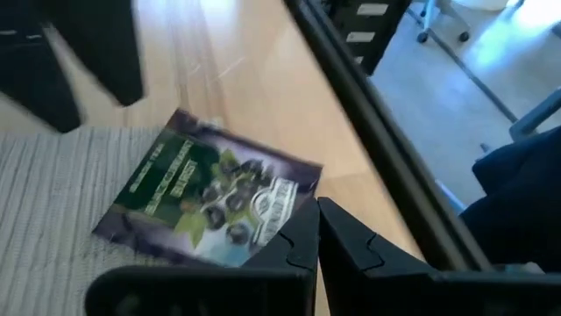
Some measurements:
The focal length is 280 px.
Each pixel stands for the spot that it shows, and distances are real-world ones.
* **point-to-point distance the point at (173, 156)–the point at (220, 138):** 2.3 centimetres
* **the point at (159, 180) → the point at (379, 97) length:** 14.3 centimetres
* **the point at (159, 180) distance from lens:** 11.4 centimetres
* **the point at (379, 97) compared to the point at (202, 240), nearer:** the point at (202, 240)
